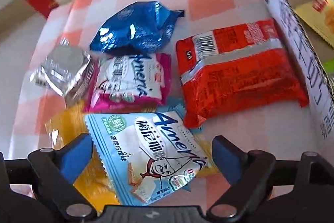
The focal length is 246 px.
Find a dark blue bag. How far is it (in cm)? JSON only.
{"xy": [135, 30], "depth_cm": 22.7}
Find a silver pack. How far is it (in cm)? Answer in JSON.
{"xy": [63, 70], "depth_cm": 28.3}
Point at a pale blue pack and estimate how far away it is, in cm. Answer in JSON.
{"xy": [149, 153], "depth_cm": 12.9}
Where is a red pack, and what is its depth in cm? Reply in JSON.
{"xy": [235, 73], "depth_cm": 18.6}
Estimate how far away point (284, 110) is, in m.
0.180
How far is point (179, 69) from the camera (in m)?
0.232
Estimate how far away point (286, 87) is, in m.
0.167
